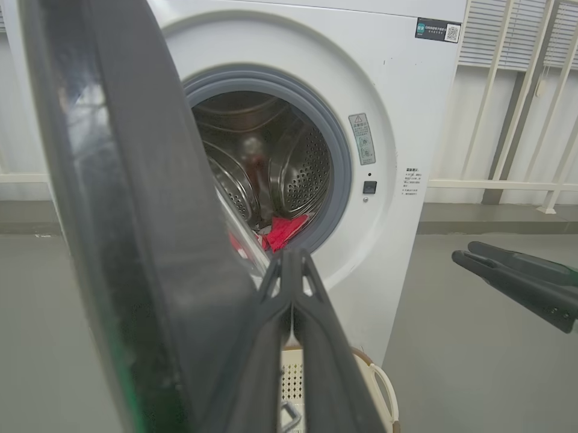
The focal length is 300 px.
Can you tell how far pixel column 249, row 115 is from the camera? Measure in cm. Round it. I'd estimate 72 cm.
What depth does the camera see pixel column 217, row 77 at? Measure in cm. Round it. Close to 39 cm.
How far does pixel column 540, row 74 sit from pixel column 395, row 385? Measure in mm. They're about 1465 mm apart.
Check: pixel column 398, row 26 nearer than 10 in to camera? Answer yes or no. No.
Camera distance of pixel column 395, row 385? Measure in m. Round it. I'd say 0.64 m.
